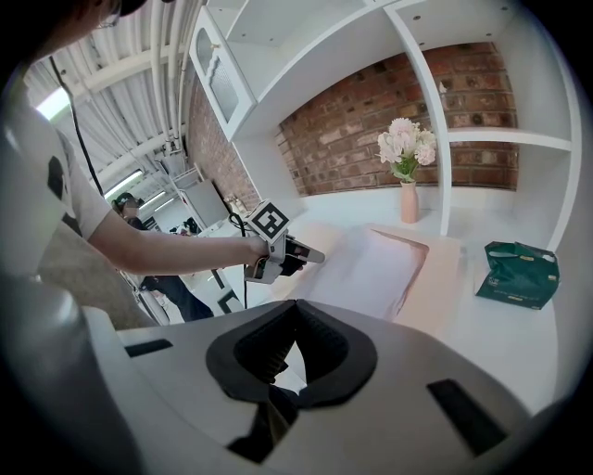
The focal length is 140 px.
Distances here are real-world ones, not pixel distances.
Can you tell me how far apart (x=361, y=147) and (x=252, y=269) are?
1.982 ft

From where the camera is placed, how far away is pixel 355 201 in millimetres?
592

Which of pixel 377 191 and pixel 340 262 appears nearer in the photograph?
pixel 340 262

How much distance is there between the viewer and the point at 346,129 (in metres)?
0.488

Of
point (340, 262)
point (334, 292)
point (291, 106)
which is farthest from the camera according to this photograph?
point (291, 106)

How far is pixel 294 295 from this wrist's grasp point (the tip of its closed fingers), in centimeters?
25.8

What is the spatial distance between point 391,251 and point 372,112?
1.631 ft

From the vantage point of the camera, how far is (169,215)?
10.218 ft

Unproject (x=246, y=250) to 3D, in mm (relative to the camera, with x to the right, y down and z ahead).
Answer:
(-98, 31, 266)

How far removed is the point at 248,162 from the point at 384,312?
75.9cm

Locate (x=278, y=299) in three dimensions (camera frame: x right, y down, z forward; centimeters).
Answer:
(-4.9, 17.3, 35.3)

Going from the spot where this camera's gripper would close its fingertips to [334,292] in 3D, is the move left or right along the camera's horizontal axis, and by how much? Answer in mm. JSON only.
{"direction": "right", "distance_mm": 95}

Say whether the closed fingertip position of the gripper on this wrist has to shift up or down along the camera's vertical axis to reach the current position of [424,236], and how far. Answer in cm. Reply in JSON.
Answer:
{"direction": "up", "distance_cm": 4.9}

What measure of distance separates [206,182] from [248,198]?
52.21 inches

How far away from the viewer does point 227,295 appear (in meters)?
0.663

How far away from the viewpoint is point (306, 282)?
364mm

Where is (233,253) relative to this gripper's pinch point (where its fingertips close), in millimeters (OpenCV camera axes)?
(-114, -16, 150)

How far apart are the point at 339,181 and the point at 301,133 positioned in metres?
0.324

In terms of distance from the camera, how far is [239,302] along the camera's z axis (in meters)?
0.702

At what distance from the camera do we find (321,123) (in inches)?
21.27

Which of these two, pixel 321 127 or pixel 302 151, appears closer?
pixel 321 127

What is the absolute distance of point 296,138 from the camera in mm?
681

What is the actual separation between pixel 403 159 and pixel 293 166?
68.7 cm

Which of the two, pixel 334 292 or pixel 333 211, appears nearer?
pixel 334 292

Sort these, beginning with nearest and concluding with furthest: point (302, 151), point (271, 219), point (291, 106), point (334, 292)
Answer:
point (271, 219) → point (334, 292) → point (291, 106) → point (302, 151)

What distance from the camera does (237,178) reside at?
151.2cm

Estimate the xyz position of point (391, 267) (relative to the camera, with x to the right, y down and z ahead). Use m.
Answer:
(0.220, 0.077, 0.285)
